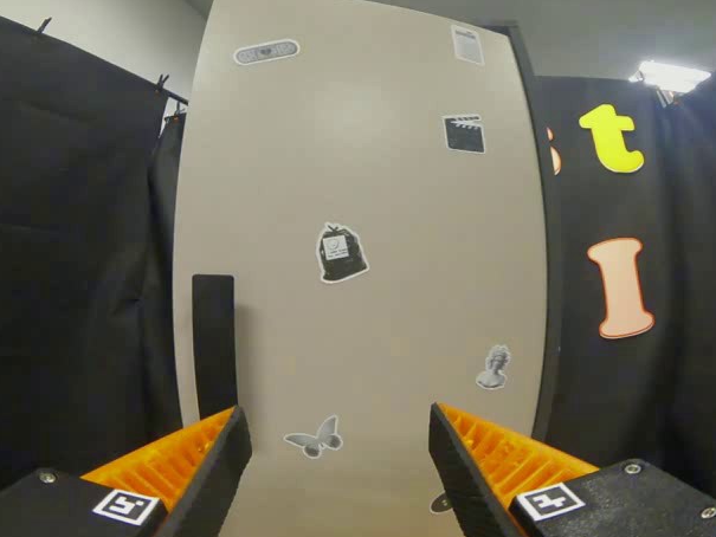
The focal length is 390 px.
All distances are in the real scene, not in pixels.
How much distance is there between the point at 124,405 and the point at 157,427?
0.128 m

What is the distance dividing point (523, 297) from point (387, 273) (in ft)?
0.469

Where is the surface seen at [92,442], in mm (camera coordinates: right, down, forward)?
(-726, 580, 763)

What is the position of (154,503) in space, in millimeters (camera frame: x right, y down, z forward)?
(-48, 67, 66)

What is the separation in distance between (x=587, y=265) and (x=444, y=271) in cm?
73.2

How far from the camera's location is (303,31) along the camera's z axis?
0.992 feet

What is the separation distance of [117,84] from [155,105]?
9.11 inches

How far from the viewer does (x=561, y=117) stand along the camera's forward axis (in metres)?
0.930

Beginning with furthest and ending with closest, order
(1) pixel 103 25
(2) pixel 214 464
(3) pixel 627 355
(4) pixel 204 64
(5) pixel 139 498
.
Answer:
(1) pixel 103 25, (3) pixel 627 355, (4) pixel 204 64, (2) pixel 214 464, (5) pixel 139 498

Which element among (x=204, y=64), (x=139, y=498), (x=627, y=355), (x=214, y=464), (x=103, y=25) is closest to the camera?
(x=139, y=498)

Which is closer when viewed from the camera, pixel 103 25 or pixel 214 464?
pixel 214 464

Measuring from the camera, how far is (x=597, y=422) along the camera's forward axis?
770 mm

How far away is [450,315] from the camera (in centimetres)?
33.1

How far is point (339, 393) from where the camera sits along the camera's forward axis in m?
0.308

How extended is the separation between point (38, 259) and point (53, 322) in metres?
0.192

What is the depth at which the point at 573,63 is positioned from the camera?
2087mm

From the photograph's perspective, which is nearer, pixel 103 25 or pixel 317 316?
pixel 317 316

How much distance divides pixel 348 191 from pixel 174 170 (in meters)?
0.876

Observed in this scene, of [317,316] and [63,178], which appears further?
[63,178]

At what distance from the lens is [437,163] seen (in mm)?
330

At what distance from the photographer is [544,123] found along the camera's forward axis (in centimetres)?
35.9

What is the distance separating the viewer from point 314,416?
30.2 cm

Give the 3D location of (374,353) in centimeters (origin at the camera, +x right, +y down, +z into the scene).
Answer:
(1.5, 8.2, 31.5)
